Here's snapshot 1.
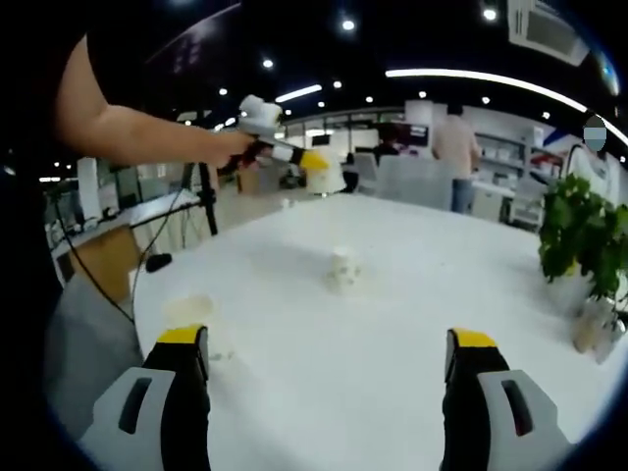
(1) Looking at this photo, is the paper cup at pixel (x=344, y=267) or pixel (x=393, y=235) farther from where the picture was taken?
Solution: As for the paper cup at pixel (x=344, y=267) and pixel (x=393, y=235), the farther away is pixel (x=393, y=235).
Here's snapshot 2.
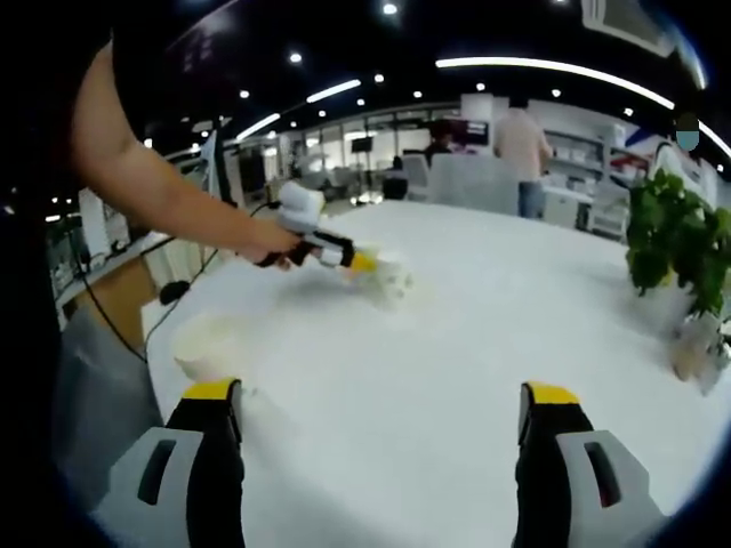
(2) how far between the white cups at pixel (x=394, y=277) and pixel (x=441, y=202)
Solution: The 3D distance between the white cups at pixel (x=394, y=277) and pixel (x=441, y=202) comes to 88.4 cm.
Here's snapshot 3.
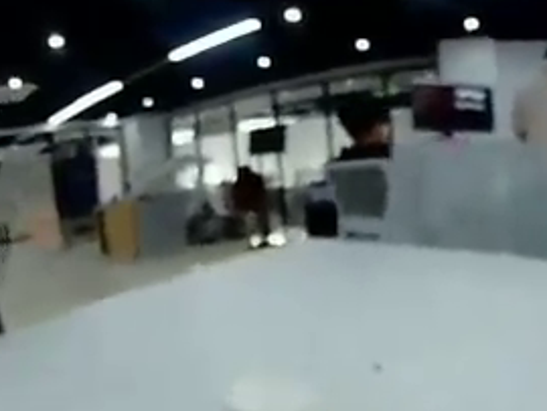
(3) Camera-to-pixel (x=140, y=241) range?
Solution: The camera sees pixel (x=140, y=241) at a depth of 511.1 cm.
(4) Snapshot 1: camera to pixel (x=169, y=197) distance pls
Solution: The distance from the camera to pixel (x=169, y=197) comes out to 71.1 cm.
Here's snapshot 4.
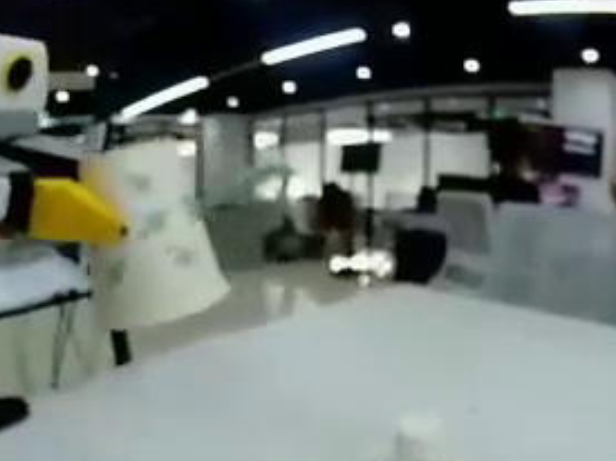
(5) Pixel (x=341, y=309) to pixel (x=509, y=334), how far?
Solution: The distance from pixel (x=341, y=309) to pixel (x=509, y=334) is 37.2 cm.
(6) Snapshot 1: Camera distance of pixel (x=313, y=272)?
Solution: The camera sees pixel (x=313, y=272) at a depth of 46.2 cm.
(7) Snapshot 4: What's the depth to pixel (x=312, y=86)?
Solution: The depth of pixel (x=312, y=86) is 627.4 cm.
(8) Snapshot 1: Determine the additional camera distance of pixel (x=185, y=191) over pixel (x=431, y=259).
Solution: Along the depth axis, pixel (x=185, y=191) lies beyond pixel (x=431, y=259) by 21.8 cm.
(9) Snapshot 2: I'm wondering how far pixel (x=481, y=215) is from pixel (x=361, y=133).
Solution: Taking depth into account, pixel (x=361, y=133) and pixel (x=481, y=215) are 564.4 cm apart.
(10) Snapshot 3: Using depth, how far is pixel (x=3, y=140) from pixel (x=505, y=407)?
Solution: The actual distance between pixel (x=3, y=140) and pixel (x=505, y=407) is close to 687.2 cm.
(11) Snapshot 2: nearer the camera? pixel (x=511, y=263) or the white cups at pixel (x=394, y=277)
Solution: Between pixel (x=511, y=263) and the white cups at pixel (x=394, y=277), the one closer to the camera is the white cups at pixel (x=394, y=277).
